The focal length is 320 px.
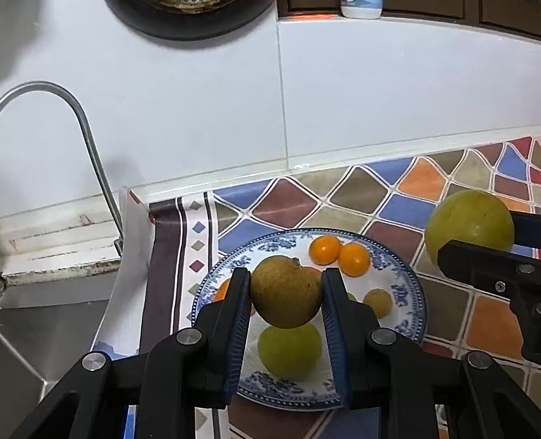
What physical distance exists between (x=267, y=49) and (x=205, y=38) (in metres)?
0.077

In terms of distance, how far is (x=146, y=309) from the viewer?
12.49 inches

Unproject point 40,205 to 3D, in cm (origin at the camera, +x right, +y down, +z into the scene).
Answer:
(-35.1, -1.3, 39.8)

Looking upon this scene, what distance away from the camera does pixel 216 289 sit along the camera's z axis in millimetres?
318

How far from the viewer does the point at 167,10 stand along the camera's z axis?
0.892 feet

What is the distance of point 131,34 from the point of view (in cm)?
30.5

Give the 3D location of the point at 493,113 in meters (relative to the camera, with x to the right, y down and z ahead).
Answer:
(0.417, -0.191, 0.467)

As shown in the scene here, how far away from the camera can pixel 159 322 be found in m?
0.301

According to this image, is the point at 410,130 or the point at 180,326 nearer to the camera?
the point at 180,326

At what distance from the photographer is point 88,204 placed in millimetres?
410

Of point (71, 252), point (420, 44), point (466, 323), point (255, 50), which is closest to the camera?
point (466, 323)

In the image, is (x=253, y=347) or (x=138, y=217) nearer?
(x=253, y=347)

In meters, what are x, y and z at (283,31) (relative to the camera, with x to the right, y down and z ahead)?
(0.014, -0.228, 0.342)

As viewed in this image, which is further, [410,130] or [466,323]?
[410,130]

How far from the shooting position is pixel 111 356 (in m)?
0.267

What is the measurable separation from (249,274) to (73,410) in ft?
0.262

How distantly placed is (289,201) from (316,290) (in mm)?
324

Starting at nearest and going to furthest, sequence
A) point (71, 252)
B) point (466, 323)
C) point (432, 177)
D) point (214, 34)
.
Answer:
1. point (466, 323)
2. point (214, 34)
3. point (71, 252)
4. point (432, 177)

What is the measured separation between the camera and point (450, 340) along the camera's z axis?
0.795 ft

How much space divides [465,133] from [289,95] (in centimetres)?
33.4

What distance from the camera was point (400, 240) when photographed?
1.195 ft

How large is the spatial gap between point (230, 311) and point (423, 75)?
1.515ft

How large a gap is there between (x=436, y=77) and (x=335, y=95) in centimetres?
17.6
